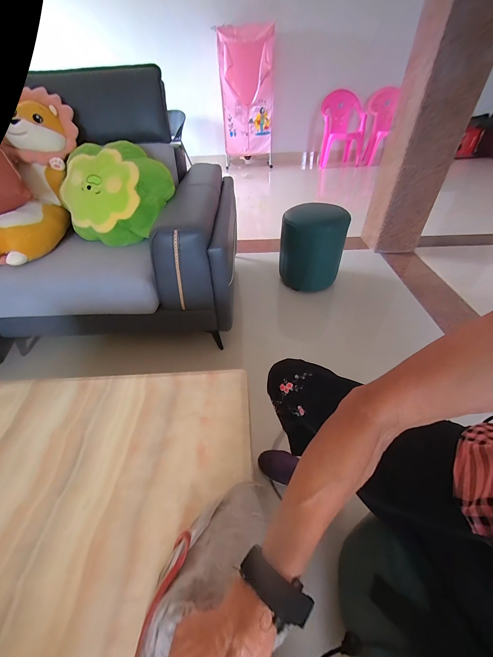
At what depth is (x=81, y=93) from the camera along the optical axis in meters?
1.138

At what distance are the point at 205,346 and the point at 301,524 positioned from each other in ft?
5.208

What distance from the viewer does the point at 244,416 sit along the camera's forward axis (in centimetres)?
47.8

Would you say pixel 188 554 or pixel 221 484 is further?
pixel 221 484

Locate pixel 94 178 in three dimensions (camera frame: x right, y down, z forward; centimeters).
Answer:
(-61.2, -60.8, 104.5)

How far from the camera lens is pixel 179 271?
90.6 centimetres

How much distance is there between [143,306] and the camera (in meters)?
0.986

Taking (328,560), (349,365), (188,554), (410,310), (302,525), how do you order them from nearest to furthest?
(302,525) → (188,554) → (328,560) → (410,310) → (349,365)

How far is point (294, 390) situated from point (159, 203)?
95.7cm

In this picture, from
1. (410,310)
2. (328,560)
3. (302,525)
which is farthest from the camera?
(410,310)

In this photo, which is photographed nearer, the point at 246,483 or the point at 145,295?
the point at 246,483

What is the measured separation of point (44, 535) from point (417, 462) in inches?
22.54

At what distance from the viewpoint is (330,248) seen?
1523 millimetres

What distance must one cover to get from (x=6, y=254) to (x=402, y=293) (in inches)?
87.50

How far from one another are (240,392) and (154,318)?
33.85 inches

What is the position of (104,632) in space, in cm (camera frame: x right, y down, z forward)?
(-16.1, 34.4, 29.3)

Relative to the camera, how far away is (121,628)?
0.293 m

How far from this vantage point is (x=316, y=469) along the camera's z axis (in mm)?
256

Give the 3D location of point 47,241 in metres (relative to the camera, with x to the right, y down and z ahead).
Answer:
(-0.785, -0.341, 1.018)

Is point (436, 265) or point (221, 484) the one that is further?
point (436, 265)

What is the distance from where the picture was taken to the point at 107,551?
34.3 centimetres

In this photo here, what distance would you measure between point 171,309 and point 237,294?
925 millimetres

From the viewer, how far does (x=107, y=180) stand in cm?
102.7
